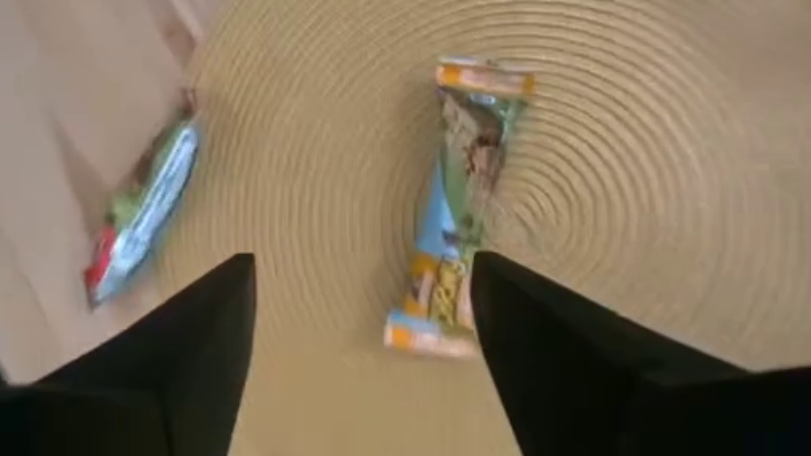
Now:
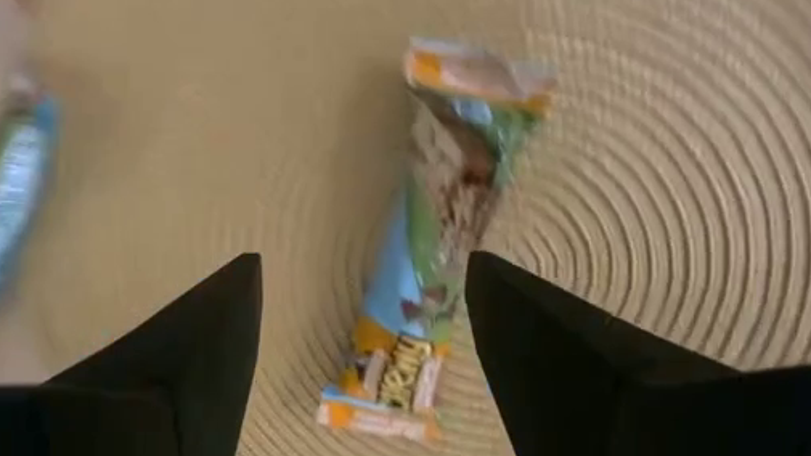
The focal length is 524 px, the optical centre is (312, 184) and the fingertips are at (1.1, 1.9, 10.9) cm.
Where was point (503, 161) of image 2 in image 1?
[505, 128]
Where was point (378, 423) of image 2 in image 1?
[430, 341]
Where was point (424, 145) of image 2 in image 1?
[450, 120]
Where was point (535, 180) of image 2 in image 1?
[530, 147]
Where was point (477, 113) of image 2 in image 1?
[485, 99]
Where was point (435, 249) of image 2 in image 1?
[463, 189]
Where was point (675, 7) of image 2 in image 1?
[615, 29]
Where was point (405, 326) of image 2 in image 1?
[445, 249]
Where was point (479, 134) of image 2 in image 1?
[487, 111]
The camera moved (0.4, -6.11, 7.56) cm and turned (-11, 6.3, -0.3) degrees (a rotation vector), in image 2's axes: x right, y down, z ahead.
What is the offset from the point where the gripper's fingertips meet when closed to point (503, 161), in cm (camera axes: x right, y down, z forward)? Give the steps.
Match in image 1: (505, 128)
Lens distortion: small
Corrected for the turn = (505, 128) rotated by (11, -6.3, 0.3) degrees = (448, 27)
Parallax in y = 27 - 161 = -134 px
Pixels from centre = 27 - 184 = -157 px
Depth = (focal length · move down - pixels from centre · move ahead) / parallax = (524 · (-6.11) - (-157) · 7.56) / (-134) = (-3201.64 - (-1186.92)) / (-134) = -2014.72 / (-134) = 15.0 cm
Right of the camera = (x - centre x) · depth / focal length = (503 - 312) · 15.0 / 524 = 5.5 cm
Down from the camera = (y - centre y) · depth / focal length = (161 - 184) · 15.0 / 524 = -0.7 cm
From the fingertips = (right, down, depth) - fingertips = (5.5, -0.7, 15.0) - (1.1, 1.9, 10.9) = (4.4, -2.6, 4.1) cm
Between the fingers? no
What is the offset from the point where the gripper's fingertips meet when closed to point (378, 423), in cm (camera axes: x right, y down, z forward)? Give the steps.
Match in image 1: (430, 341)
Lens distortion: small
Corrected for the turn = (430, 341) rotated by (11, -6.3, 0.3) degrees = (367, 235)
Parallax in y = 235 - 423 = -188 px
Pixels from centre = 235 - 184 = 51 px
Depth = (focal length · move down - pixels from centre · move ahead) / parallax = (524 · (-6.11) - 51 · 7.56) / (-188) = (-3201.64 - 385.56) / (-188) = -3587.2 / (-188) = 19.1 cm
Right of the camera = (x - centre x) · depth / focal length = (378 - 312) · 19.1 / 524 = 2.4 cm
Down from the camera = (y - centre y) · depth / focal length = (423 - 184) · 19.1 / 524 = 8.7 cm
From the fingertips = (right, down, depth) - fingertips = (2.4, 8.7, 19.1) - (1.1, 1.9, 10.9) = (1.3, 6.8, 8.2) cm
Between the fingers? no
